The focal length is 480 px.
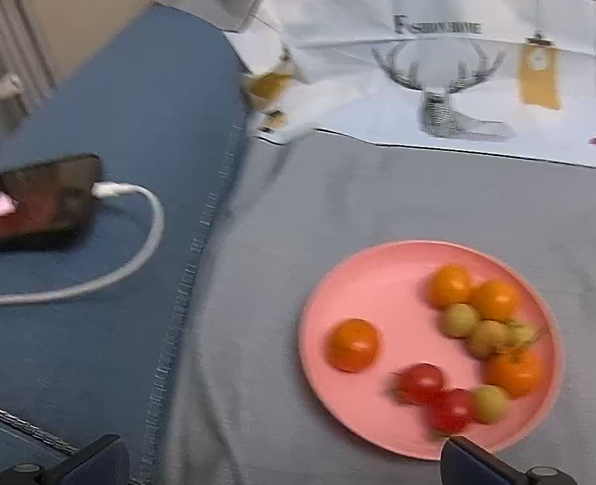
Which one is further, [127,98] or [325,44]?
[325,44]

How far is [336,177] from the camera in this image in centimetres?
52.0

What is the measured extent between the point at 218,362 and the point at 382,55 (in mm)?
516

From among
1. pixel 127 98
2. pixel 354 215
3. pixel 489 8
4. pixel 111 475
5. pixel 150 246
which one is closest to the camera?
pixel 111 475

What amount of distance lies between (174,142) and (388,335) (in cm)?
24.1

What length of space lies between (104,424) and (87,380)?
0.027 m

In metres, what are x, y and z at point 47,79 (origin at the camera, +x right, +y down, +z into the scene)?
(-0.531, -0.375, 0.897)

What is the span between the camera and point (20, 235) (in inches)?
9.81

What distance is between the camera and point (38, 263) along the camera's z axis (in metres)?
0.252

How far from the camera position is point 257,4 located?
580mm

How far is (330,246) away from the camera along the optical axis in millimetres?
445

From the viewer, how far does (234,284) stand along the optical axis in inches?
15.76

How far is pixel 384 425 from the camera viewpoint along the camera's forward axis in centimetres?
31.0

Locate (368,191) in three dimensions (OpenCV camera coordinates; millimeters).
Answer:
(75, -55, 504)

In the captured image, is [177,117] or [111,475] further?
[177,117]

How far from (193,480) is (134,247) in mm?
155

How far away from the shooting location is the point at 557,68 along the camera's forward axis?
1.971 ft

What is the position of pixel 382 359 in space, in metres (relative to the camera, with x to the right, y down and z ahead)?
(0.064, 0.087, 0.350)

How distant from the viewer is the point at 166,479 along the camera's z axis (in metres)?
0.272

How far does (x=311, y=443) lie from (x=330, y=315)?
0.343 feet

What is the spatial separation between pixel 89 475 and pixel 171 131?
34.5 cm

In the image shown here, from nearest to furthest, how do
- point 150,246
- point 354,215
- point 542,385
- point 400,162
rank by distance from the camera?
point 150,246 < point 542,385 < point 354,215 < point 400,162

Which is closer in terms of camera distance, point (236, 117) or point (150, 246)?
point (150, 246)
